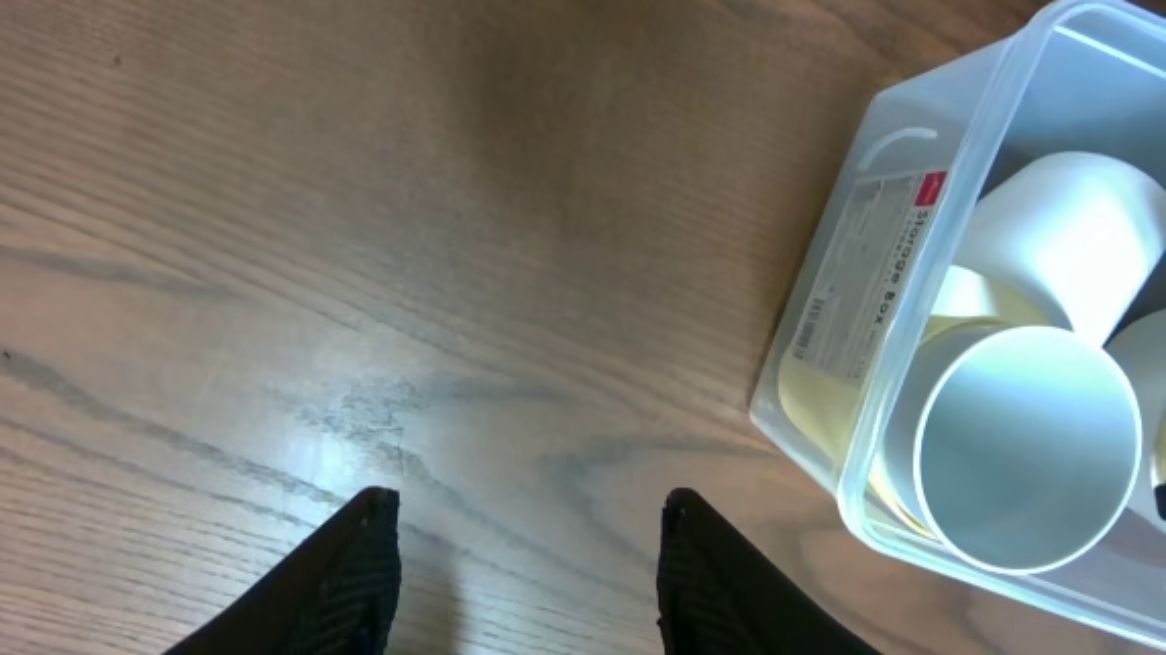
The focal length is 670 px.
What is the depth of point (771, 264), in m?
0.30
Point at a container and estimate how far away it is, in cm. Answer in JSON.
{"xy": [1054, 92], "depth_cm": 23.1}
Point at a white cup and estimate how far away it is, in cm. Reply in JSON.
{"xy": [1010, 451], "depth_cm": 21.6}
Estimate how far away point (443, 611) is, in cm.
30.1
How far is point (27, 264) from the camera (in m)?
0.27
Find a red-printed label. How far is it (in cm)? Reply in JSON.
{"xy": [932, 184], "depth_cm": 21.0}
